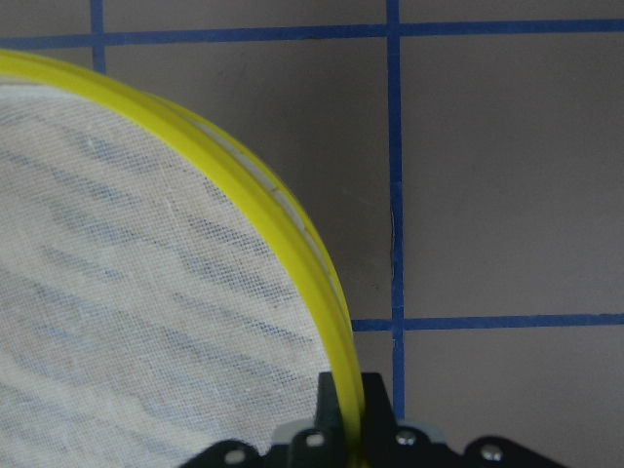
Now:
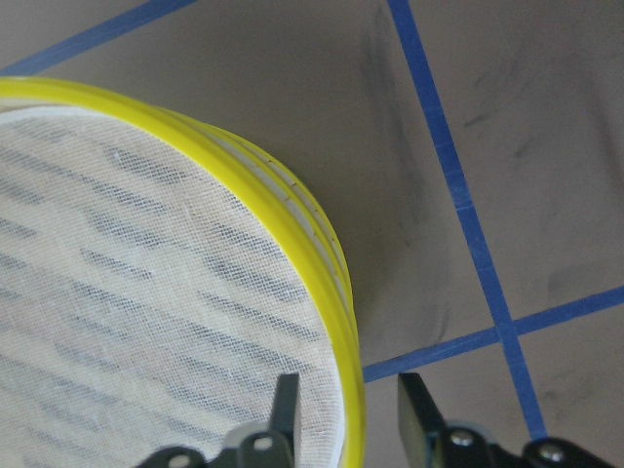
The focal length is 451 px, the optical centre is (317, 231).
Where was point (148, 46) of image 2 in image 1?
out of view
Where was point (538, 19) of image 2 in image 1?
hidden
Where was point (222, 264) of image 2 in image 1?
moved
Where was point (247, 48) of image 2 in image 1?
out of view
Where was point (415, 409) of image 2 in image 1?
on the gripper
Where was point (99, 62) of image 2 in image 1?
out of view
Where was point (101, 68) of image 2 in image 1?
out of view
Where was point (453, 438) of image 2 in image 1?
on the gripper
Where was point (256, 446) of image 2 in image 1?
on the gripper
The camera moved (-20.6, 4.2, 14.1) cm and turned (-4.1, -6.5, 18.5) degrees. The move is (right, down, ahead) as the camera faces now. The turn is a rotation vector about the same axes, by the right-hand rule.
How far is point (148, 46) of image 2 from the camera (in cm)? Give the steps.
Same point in image 1: out of view, so can't triangulate
Depth ≈ 24.9 cm
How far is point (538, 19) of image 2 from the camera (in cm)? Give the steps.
Same point in image 1: hidden, so can't triangulate
Depth ≈ 23.2 cm
